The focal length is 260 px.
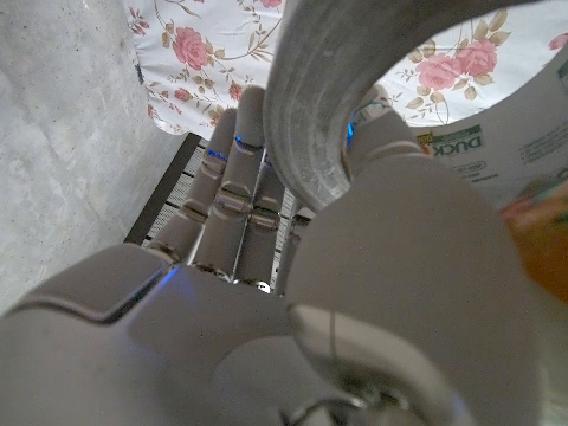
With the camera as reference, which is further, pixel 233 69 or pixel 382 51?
pixel 233 69

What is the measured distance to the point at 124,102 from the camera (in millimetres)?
846

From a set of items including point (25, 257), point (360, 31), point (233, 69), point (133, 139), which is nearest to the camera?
point (360, 31)

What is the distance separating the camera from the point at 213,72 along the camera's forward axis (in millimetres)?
568

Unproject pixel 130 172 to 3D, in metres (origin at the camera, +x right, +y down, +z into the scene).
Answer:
(-0.628, -0.154, 1.038)

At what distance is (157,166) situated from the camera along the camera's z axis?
1.272 m

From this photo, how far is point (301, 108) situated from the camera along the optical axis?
79 millimetres

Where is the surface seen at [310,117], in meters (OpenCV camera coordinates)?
(0.008, -0.027, 0.082)

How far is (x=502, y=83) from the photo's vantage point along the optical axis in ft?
1.410

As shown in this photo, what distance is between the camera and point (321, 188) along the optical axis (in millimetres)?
107

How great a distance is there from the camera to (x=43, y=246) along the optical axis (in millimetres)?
705

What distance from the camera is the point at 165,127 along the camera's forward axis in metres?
0.774

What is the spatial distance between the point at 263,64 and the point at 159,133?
32.59 inches

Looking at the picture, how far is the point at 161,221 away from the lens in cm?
128.8

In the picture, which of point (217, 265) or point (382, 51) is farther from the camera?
point (217, 265)

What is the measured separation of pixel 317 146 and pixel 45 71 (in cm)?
74.1

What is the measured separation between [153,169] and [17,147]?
70.9cm

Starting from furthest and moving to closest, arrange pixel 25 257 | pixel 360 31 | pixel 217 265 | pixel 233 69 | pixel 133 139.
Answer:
pixel 133 139 → pixel 25 257 → pixel 233 69 → pixel 217 265 → pixel 360 31

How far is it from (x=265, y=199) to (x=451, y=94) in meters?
0.470

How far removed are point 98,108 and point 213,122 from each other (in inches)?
14.33

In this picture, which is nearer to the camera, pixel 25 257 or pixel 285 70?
pixel 285 70

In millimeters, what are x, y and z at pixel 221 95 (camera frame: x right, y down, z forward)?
(-144, -249, 602)
